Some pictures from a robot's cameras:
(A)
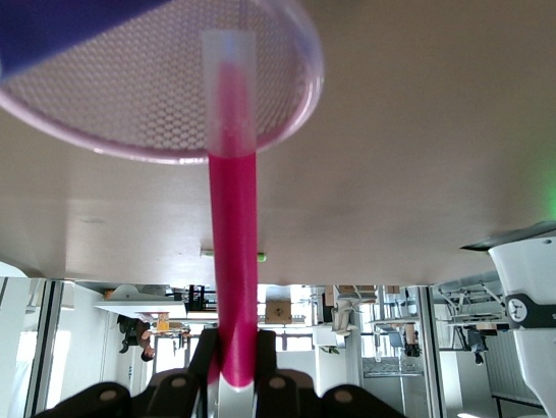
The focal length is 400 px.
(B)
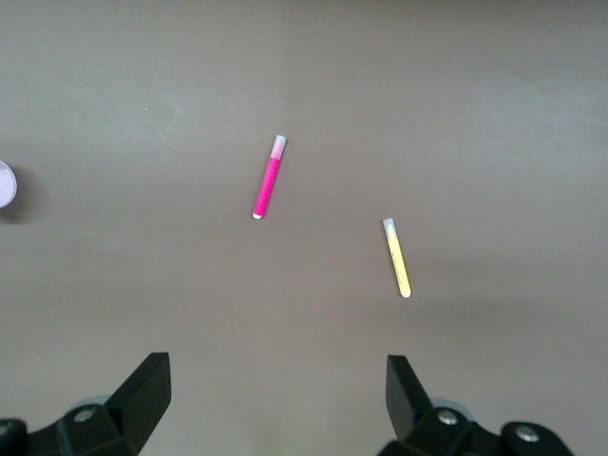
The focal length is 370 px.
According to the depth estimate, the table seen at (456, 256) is 60 cm from the camera.
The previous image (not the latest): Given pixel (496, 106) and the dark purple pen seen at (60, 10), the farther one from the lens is pixel (496, 106).
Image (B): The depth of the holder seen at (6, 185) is 57 cm.
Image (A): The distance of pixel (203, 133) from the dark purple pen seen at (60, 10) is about 6 cm.
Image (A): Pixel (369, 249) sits 74 cm from the camera.
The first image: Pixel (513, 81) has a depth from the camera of 26 cm.
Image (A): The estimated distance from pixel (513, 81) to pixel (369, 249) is 51 cm.
